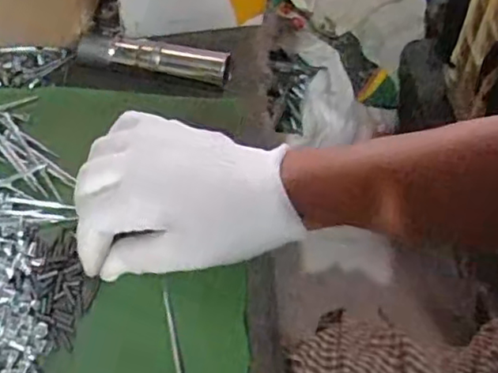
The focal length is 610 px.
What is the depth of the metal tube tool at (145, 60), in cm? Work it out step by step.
Edges: (78, 44), (229, 71)
Physical size across the view ≈ 12.0 cm
Size in the image = √((229 - 78)² + (71 - 44)²) = 153 px
Distance = focal length · physical size / size in the image = 610 · 12.0 / 153 = 47.8 cm
